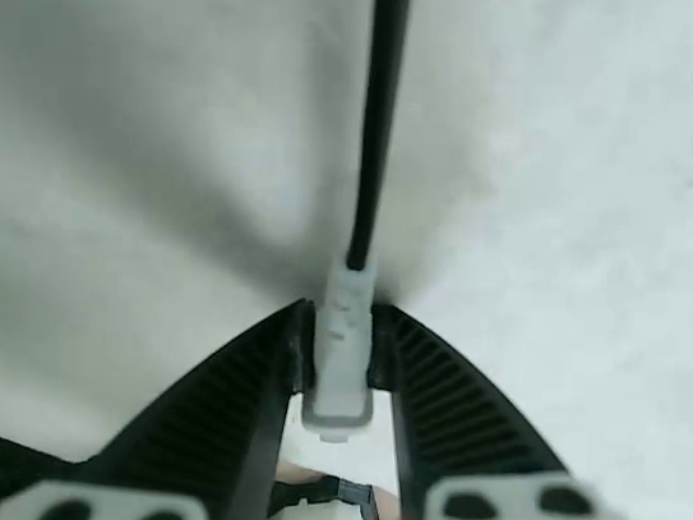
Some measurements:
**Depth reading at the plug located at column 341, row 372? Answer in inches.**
Around 4.6 in

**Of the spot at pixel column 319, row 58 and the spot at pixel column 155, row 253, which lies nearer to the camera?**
The spot at pixel column 319, row 58

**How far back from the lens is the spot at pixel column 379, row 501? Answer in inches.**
Around 8.6 in

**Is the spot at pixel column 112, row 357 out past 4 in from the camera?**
Yes

